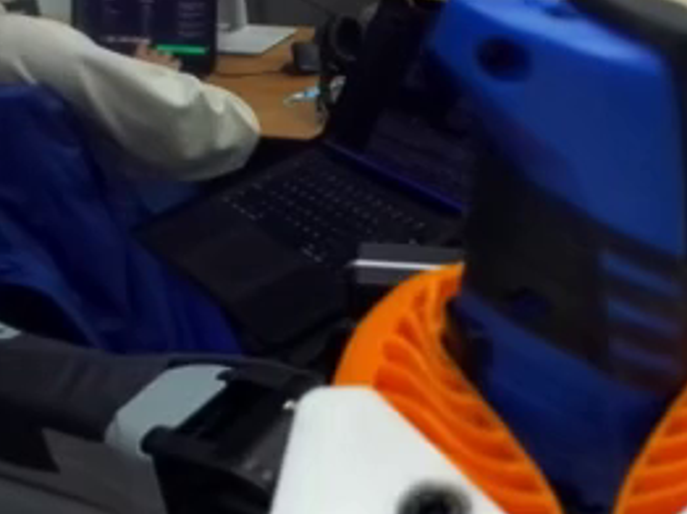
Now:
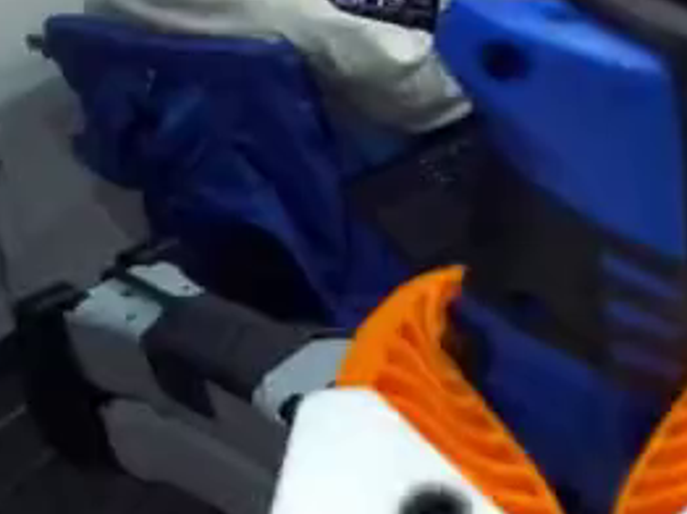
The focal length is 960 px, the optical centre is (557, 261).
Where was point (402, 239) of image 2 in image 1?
[210, 279]
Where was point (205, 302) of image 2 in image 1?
[27, 344]
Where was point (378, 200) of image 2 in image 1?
[178, 241]
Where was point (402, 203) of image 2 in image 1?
[205, 242]
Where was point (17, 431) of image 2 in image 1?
out of view
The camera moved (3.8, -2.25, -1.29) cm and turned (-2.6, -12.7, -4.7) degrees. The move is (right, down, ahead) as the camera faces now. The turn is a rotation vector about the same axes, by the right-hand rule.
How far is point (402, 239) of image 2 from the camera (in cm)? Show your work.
Same point in image 1: (210, 279)
Lens distortion: small
Corrected for the turn = (210, 279) rotated by (2.6, 12.7, 4.7) degrees = (437, 217)
Shift in x = 437 - 402 = 35 px
Pixels from centre = 437 - 557 = -120 px
Depth = (focal length * move right - pixels from centre * move ahead) / shift = (960 * 3.8 - (-120) * (-1.29)) / 35 = (3648 - 154.8) / 35 = 3493.2 / 35 = 99.8 cm
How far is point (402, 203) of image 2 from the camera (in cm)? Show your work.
Same point in image 1: (205, 242)
Lens distortion: small
Corrected for the turn = (205, 242) rotated by (2.6, 12.7, 4.7) degrees = (435, 182)
Shift in x = 435 - 402 = 33 px
Pixels from centre = 435 - 557 = -122 px
Depth = (focal length * move right - pixels from centre * move ahead) / shift = (960 * 3.8 - (-122) * (-1.29)) / 33 = (3648 - 157.38) / 33 = 3490.62 / 33 = 105.8 cm
